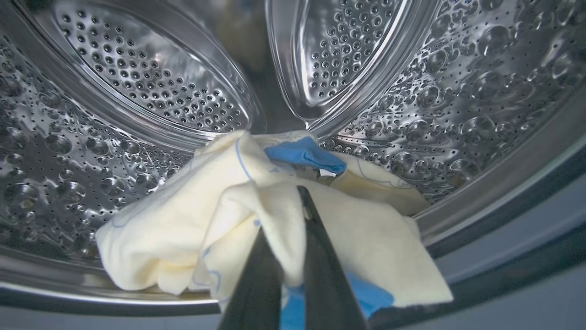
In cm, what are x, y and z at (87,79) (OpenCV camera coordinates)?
(-26.4, -10.1, 27.3)

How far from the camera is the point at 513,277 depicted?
9.1cm

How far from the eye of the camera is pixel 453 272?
0.361ft

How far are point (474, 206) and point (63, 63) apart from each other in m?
0.431

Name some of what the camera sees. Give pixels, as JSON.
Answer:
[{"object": "clothes", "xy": [183, 215]}]

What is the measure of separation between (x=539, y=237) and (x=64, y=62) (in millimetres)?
448

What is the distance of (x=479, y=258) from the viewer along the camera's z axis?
10.3 cm

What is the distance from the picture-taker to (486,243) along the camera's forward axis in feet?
0.337

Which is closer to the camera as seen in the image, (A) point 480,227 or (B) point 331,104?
(A) point 480,227

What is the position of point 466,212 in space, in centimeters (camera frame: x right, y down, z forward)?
(9.1, 2.8, 11.6)

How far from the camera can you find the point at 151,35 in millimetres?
280

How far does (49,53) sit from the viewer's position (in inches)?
9.54

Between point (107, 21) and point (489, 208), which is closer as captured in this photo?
point (489, 208)

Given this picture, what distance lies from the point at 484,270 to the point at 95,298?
217 mm

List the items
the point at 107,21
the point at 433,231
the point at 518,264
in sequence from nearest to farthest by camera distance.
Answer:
the point at 518,264, the point at 433,231, the point at 107,21

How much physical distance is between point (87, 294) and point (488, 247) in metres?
0.226

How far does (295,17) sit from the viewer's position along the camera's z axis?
28.1cm

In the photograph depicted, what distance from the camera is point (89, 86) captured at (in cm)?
27.6
